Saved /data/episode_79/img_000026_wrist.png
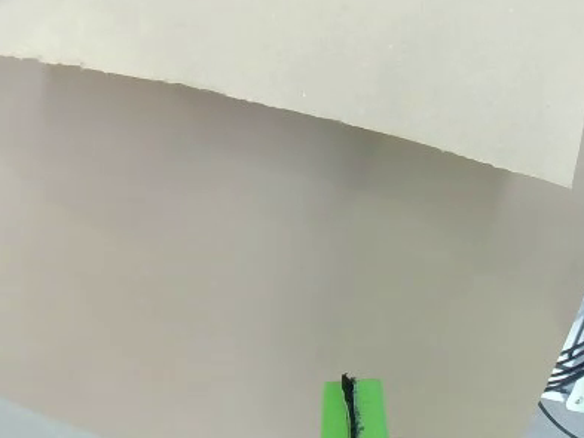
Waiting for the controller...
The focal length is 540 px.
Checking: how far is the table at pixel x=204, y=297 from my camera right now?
42.7 cm

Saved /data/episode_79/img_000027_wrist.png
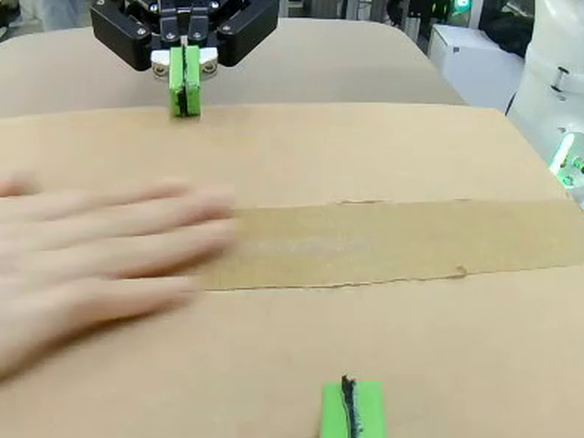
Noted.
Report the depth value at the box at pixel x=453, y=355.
18.2 cm

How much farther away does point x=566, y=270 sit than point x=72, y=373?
5.4 cm

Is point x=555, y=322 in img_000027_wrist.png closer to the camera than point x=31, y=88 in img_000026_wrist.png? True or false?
true

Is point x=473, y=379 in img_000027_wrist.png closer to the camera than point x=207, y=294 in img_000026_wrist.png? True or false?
true

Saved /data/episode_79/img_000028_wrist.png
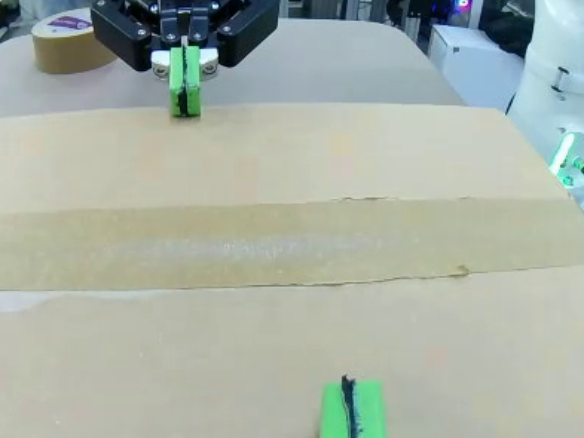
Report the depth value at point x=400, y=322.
17.7 cm

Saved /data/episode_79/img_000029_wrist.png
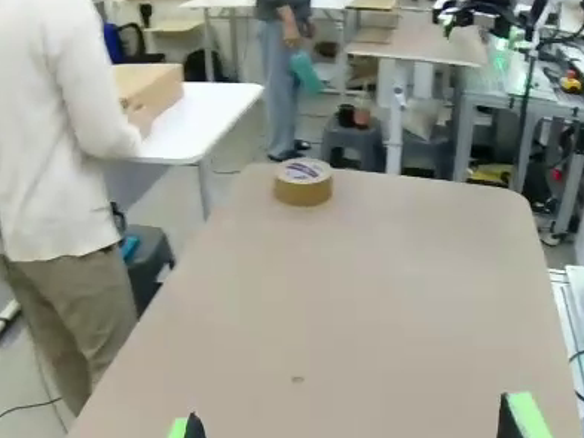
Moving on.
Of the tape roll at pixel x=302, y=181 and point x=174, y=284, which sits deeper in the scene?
the tape roll at pixel x=302, y=181

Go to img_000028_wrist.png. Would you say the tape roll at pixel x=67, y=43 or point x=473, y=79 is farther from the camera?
point x=473, y=79

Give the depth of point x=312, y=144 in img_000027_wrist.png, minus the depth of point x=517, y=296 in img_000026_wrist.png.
-10.8 cm

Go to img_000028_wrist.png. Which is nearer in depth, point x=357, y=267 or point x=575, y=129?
point x=357, y=267

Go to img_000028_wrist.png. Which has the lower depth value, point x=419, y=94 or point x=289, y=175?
point x=289, y=175

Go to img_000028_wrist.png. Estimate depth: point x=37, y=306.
17.1 cm

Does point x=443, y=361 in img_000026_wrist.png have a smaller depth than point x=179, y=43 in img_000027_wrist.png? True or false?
false

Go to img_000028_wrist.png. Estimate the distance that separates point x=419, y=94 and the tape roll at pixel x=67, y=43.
40.3 cm

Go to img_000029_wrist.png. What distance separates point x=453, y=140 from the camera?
248.1 cm

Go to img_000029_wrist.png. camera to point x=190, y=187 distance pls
288.4 cm

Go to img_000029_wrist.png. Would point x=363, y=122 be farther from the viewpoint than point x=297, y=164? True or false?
true

